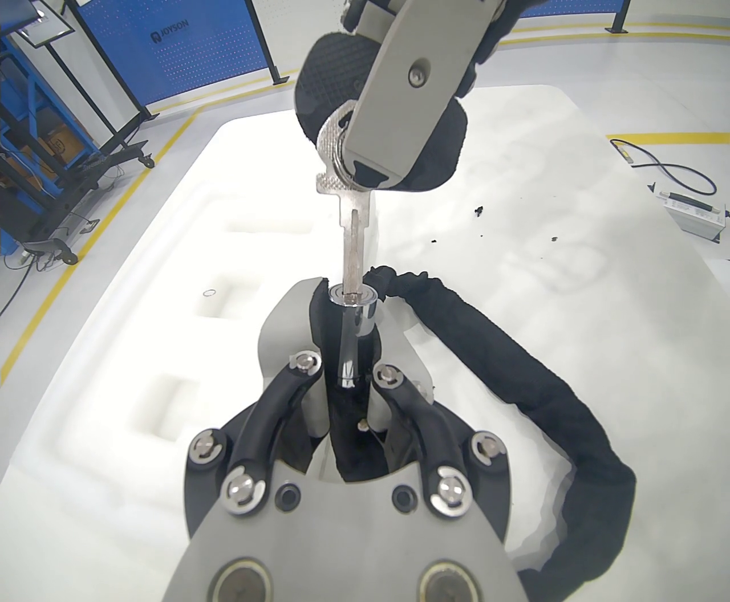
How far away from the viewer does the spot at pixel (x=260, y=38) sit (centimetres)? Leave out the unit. 226.3
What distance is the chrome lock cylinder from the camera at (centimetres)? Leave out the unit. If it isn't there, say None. 9.8
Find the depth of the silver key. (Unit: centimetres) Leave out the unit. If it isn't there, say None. 9.6
